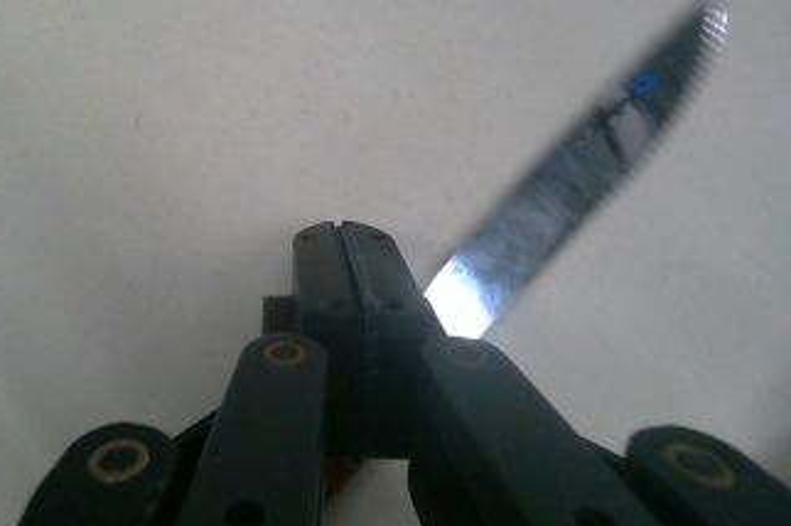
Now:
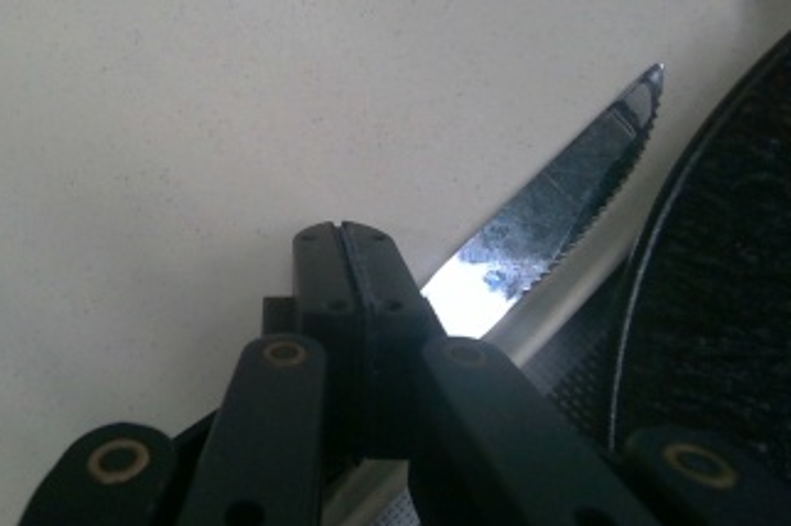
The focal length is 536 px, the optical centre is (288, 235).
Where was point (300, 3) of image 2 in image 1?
[522, 105]
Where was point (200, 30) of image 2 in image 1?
[409, 117]
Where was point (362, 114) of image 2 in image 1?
[580, 234]
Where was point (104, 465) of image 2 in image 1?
on the gripper
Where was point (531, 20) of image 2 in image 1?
[776, 162]
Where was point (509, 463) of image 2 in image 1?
on the gripper
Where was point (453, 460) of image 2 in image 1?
on the gripper
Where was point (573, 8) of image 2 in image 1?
out of view
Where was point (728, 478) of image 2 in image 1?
on the gripper
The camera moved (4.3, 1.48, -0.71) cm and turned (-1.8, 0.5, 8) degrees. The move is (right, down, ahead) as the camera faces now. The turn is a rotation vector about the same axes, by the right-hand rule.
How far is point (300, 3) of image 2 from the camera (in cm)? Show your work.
In image 1: (522, 105)
Lens distortion: small
With the camera's turn undone = (522, 105) rotated by (1.8, -0.5, -8) degrees = (497, 56)
Shift in x = 497 - 300 = 197 px
Pixels from centre = 497 - 288 = 209 px
Depth = (focal length · move right - pixels from centre · move ahead) / shift = (536 · 4.3 - 209 · (-0.71)) / 197 = (2304.8 - (-148.39)) / 197 = 2453.19 / 197 = 12.5 cm
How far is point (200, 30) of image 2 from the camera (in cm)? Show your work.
In image 1: (409, 117)
Lens distortion: small
With the camera's turn undone = (409, 117) rotated by (1.8, -0.5, -8) degrees = (386, 84)
Shift in x = 386 - 200 = 186 px
Pixels from centre = 386 - 288 = 98 px
Depth = (focal length · move right - pixels from centre · move ahead) / shift = (536 · 4.3 - 98 · (-0.71)) / 186 = (2304.8 - (-69.58)) / 186 = 2374.38 / 186 = 12.8 cm
